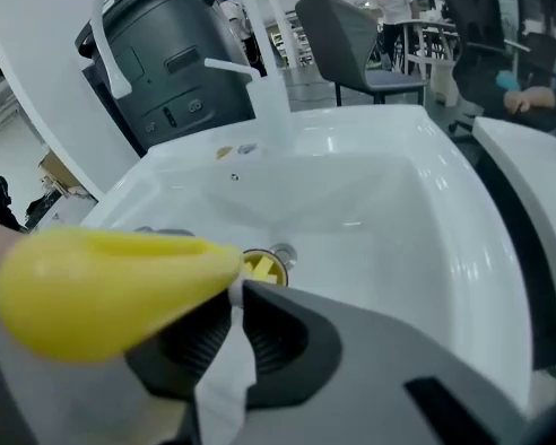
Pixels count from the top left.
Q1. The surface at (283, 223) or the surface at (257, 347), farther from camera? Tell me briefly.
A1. The surface at (283, 223) is the more distant one.

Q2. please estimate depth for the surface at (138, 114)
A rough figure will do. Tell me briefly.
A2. 44 centimetres.

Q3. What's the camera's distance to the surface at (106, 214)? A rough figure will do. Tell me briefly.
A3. About 28 centimetres.

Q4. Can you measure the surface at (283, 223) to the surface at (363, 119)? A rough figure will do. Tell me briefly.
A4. Roughly 25 centimetres.

